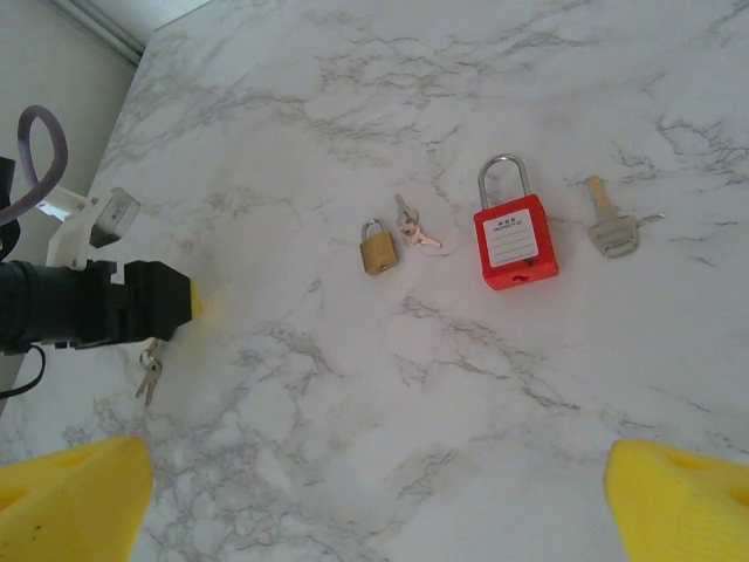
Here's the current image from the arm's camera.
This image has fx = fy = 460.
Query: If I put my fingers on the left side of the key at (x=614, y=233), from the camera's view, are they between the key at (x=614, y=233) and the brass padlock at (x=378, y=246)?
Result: Yes
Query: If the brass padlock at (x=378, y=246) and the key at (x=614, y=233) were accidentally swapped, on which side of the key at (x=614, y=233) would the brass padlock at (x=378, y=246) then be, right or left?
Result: Right
